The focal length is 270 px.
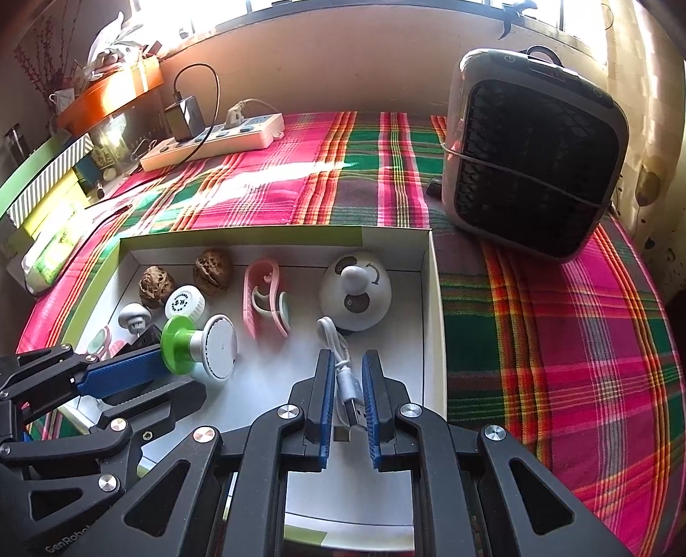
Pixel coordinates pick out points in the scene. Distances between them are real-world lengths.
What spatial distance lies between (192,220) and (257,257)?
11.4 cm

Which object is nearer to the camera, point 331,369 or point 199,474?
point 199,474

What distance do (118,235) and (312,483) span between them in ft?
1.067

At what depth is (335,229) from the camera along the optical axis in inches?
5.79

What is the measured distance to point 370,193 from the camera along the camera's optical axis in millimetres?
222

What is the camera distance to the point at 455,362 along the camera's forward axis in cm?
12.9

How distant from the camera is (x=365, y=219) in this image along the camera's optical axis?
0.203 m

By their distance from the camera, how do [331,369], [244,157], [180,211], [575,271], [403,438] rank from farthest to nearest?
[244,157]
[180,211]
[575,271]
[331,369]
[403,438]

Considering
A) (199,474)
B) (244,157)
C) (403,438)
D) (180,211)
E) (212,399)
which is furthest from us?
(244,157)

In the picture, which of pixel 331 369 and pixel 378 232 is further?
pixel 378 232

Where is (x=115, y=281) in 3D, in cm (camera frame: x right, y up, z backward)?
(-18.9, 0.0, -17.0)

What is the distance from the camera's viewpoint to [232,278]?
6.77 inches

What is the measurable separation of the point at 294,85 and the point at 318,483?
0.546 metres

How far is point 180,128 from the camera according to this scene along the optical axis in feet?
1.038

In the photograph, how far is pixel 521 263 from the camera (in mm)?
164

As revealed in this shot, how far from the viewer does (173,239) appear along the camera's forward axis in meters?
0.167

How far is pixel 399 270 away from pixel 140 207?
1.062ft

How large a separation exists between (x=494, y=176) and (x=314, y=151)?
213 mm

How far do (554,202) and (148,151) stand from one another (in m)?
0.671

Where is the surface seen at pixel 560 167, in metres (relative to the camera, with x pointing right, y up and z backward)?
(0.119, 0.063, -0.106)

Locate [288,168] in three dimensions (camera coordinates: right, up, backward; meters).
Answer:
(-0.056, 0.115, -0.266)

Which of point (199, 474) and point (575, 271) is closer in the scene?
point (199, 474)

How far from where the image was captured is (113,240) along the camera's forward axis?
23.7 centimetres
